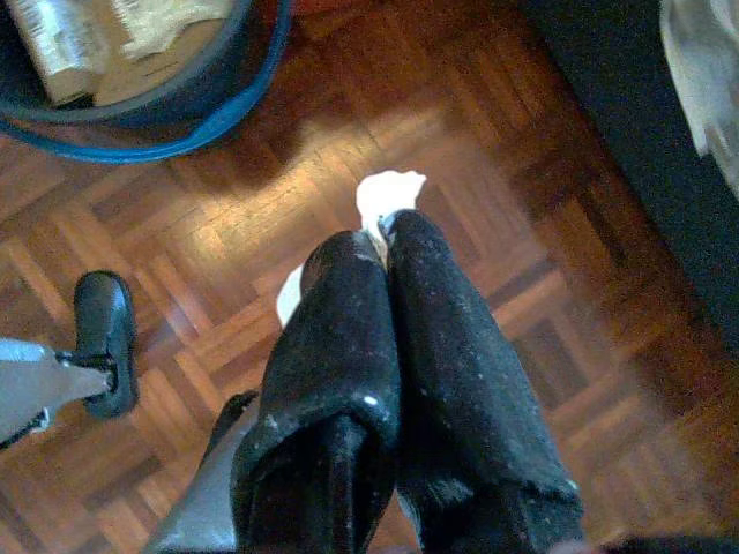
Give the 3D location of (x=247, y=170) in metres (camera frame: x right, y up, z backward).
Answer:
(-0.164, 0.137, -0.629)

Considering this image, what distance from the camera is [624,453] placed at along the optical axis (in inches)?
27.76

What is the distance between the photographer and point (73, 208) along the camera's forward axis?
0.622 meters

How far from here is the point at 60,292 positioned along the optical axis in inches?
25.01

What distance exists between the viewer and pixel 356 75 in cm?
62.0

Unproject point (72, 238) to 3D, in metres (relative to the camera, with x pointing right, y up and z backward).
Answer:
(-0.401, 0.045, -0.627)

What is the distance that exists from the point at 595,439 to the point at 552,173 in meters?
0.402

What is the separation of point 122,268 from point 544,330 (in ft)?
1.966

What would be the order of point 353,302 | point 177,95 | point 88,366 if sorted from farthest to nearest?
1. point 88,366
2. point 177,95
3. point 353,302

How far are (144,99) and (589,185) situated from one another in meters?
0.561

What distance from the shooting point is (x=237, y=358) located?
0.650 meters

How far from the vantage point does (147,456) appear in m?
0.657

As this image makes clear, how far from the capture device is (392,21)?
612mm

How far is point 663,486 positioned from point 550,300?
0.345m

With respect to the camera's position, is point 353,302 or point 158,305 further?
point 158,305

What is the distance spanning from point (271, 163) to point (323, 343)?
60.7 cm

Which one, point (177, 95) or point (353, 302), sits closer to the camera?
point (353, 302)

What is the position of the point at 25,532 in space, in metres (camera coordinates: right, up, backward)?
(-0.486, -0.369, -0.663)

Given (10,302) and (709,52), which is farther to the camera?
(10,302)

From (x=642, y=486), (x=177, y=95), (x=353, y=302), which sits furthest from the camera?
(x=642, y=486)

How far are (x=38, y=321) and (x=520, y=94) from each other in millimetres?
727

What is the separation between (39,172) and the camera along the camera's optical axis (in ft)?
2.009

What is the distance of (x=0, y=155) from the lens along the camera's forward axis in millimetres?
607
